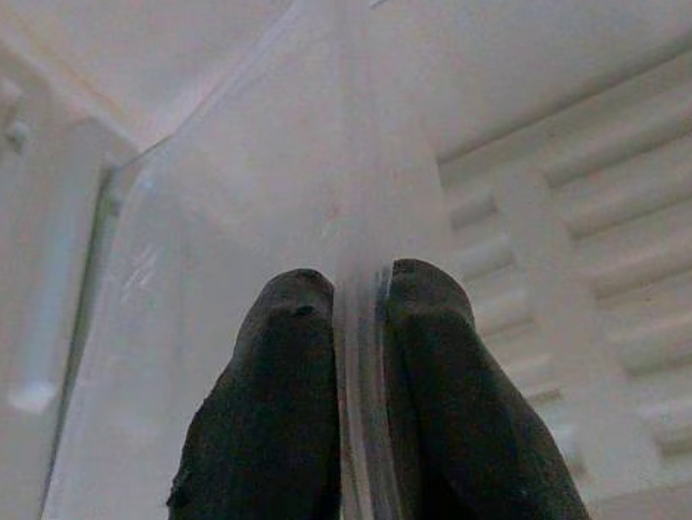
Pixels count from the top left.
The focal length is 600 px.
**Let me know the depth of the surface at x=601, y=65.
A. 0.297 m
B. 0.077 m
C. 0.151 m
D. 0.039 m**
A. 0.297 m

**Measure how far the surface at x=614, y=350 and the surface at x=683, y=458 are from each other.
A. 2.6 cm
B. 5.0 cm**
B. 5.0 cm

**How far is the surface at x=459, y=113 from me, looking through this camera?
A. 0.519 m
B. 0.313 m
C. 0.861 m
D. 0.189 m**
B. 0.313 m

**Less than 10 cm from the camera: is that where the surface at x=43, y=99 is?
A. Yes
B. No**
B. No

